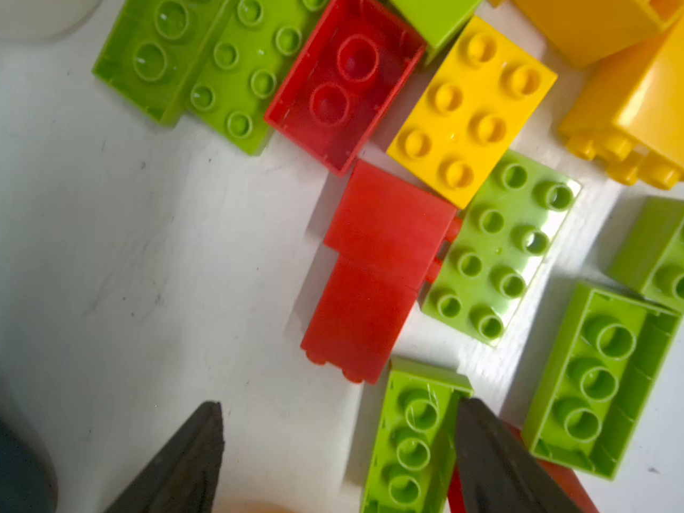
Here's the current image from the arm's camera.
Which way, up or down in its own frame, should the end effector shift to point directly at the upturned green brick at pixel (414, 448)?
It's down in the gripper's frame.
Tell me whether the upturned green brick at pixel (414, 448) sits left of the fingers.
no
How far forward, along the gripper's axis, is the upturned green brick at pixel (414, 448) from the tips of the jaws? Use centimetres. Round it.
3cm more.
